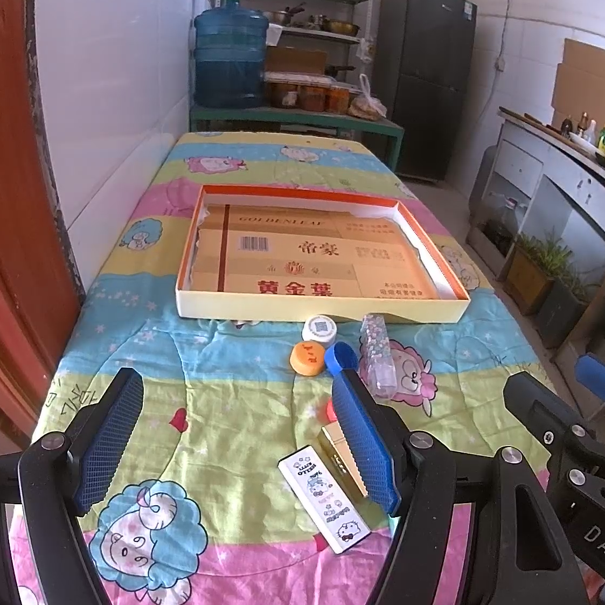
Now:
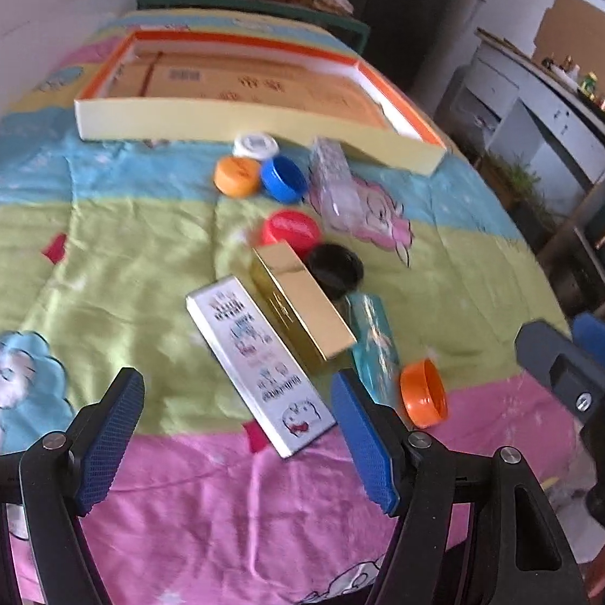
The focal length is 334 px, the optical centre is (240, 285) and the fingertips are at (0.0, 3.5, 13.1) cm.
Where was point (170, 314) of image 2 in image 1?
[267, 470]
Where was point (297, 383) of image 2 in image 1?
[347, 511]
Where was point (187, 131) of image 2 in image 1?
[265, 315]
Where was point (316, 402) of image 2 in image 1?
[358, 521]
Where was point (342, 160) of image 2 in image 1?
[384, 335]
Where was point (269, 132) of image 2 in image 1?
[329, 314]
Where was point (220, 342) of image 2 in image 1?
[301, 489]
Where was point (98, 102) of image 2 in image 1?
[194, 293]
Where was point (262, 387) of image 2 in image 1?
[326, 514]
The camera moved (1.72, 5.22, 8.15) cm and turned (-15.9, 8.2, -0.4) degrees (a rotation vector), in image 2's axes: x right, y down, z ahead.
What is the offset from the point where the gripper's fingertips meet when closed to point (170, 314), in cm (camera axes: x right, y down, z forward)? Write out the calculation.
Match in image 1: (267, 470)
Lens distortion: too large to triangulate
Depth by eye ≈ 14.4 cm
Right of the camera = (x - centre x) × depth / focal length = (170 - 240) × 14.4 / 334 = -3.0 cm
Down from the camera = (y - centre y) × depth / focal length = (314 - 285) × 14.4 / 334 = 1.3 cm
From the fingertips = (right, down, depth) - fingertips = (-3.0, 1.3, 14.4) - (0.0, 3.5, 13.1) = (-3.0, -2.2, 1.3) cm
Is that point where the fingertips would close? no
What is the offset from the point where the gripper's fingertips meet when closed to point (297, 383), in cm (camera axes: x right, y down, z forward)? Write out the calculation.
Match in image 1: (347, 511)
Lens distortion: too large to triangulate
Depth by eye ≈ 12.6 cm
Right of the camera = (x - centre x) × depth / focal length = (297 - 240) × 12.6 / 334 = 2.2 cm
Down from the camera = (y - centre y) × depth / focal length = (383 - 285) × 12.6 / 334 = 3.7 cm
From the fingertips = (right, down, depth) - fingertips = (2.2, 3.7, 12.6) - (0.0, 3.5, 13.1) = (2.2, 0.2, -0.5) cm
Is that point where the fingertips would close? maybe
